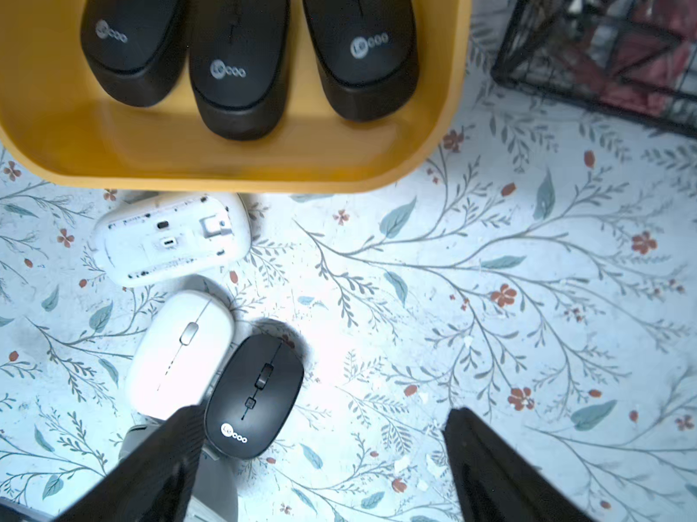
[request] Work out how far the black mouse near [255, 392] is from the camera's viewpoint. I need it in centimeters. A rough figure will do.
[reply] Its depth is about 21 cm.
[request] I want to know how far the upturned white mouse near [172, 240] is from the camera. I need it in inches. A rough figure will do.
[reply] Its depth is about 8 in.
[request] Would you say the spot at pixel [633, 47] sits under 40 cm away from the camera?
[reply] Yes.
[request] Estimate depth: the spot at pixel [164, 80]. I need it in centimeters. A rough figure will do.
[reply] I'd estimate 18 cm.
